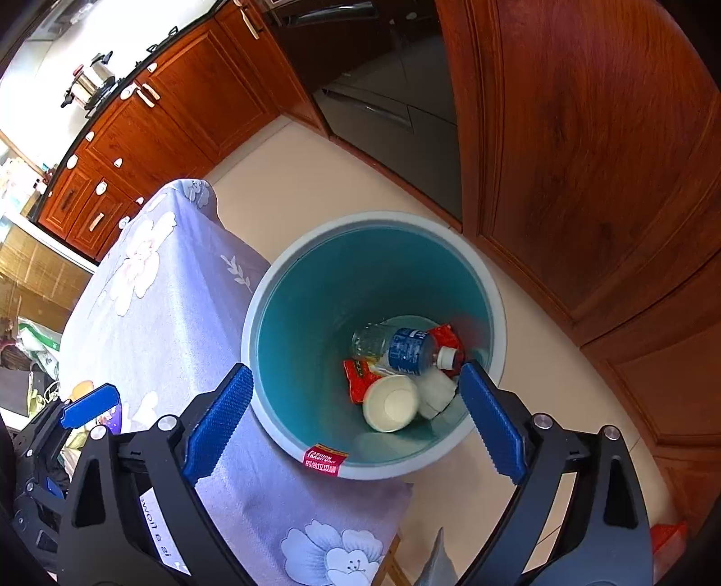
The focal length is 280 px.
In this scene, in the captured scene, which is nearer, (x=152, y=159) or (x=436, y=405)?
(x=436, y=405)

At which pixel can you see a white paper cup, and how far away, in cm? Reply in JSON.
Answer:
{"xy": [392, 401], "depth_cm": 32.7}

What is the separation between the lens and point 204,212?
1.464 feet

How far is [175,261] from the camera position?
0.268 meters

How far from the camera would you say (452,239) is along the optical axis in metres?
0.217

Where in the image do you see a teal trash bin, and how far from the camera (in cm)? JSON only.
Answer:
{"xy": [316, 316], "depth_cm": 34.4}

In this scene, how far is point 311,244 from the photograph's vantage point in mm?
272

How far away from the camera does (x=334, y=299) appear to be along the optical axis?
35.2 cm

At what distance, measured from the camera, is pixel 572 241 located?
290mm

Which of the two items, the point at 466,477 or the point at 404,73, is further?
the point at 466,477

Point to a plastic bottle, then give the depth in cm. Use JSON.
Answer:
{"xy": [397, 350], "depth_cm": 37.0}

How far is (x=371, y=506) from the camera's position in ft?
0.834

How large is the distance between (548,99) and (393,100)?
1.025ft

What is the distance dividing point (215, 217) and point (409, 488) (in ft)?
1.986

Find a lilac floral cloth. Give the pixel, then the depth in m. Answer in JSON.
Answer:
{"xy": [171, 307], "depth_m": 0.233}

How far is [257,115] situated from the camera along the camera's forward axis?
1070mm

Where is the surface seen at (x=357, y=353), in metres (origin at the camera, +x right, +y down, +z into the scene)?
(0.000, 0.102, 0.442)

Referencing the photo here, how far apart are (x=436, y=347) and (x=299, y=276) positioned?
21.8cm

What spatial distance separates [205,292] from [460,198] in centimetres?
47.3

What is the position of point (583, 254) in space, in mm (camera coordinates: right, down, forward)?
(308, -49, 282)

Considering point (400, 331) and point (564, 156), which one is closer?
point (564, 156)
